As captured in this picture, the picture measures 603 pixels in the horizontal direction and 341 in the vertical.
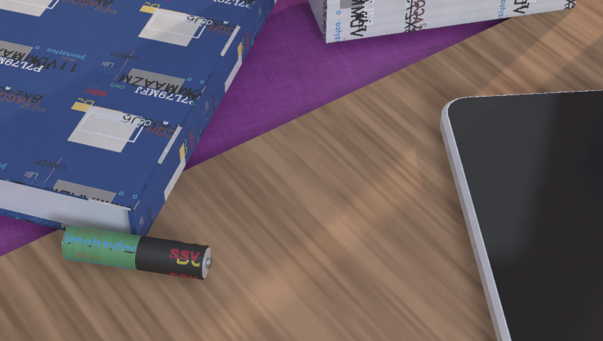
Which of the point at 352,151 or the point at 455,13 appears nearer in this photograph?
the point at 352,151

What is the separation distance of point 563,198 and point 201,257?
0.116 meters

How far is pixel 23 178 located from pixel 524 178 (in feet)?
0.519

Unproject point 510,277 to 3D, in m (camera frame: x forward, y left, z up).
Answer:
(0.325, -0.062, -0.032)

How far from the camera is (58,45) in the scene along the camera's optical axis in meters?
0.386

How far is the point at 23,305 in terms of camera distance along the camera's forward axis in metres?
0.326

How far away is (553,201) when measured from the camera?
34.8cm

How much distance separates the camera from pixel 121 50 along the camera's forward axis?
1.262 ft

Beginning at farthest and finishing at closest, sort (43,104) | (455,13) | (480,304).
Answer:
(455,13)
(43,104)
(480,304)

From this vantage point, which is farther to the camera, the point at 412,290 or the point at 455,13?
the point at 455,13

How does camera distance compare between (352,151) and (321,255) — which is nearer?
(321,255)

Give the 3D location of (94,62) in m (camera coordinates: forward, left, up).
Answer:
(0.380, 0.072, 0.037)

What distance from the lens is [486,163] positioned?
0.360 metres

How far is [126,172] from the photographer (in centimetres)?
34.1

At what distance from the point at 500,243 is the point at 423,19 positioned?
0.118m

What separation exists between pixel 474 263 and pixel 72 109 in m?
0.140

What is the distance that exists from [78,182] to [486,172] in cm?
13.0

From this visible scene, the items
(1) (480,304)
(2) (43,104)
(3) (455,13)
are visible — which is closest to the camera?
(1) (480,304)

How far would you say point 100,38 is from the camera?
0.390m

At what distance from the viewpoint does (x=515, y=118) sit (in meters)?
0.376

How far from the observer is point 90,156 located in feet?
1.136

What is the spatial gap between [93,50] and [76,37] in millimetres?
10

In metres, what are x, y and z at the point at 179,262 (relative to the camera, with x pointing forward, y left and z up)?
(0.328, 0.036, -0.027)
